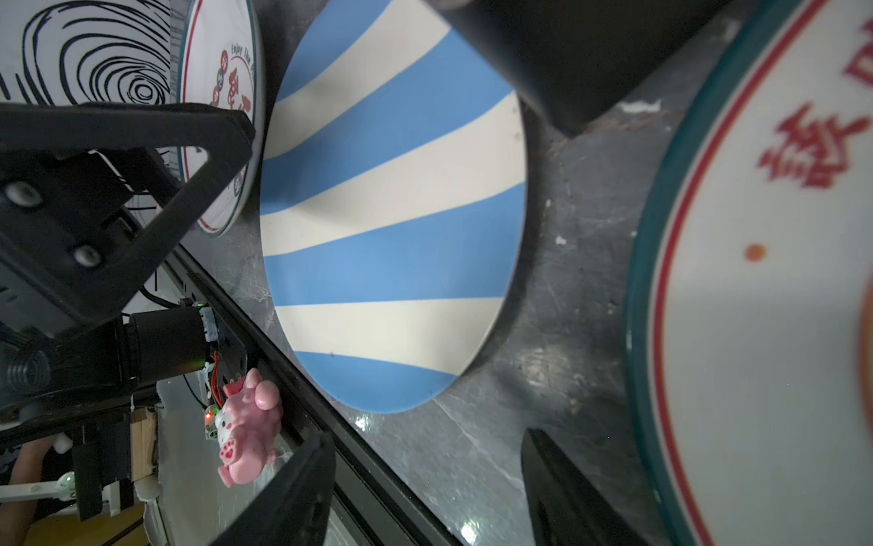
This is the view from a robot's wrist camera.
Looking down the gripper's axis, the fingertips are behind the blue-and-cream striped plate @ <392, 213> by 0.087 metres.
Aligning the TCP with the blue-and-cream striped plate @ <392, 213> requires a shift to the left.
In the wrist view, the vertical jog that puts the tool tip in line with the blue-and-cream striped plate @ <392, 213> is 0.043 metres up.
